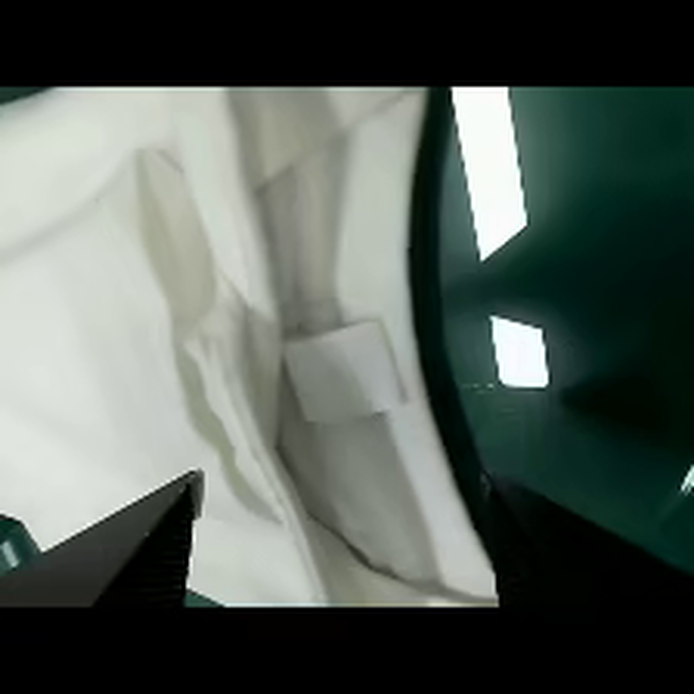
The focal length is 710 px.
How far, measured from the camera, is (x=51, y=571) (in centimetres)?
11.4

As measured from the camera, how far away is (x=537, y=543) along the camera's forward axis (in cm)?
14.1

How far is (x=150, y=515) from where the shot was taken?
14.0cm

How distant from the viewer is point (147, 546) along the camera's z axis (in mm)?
134
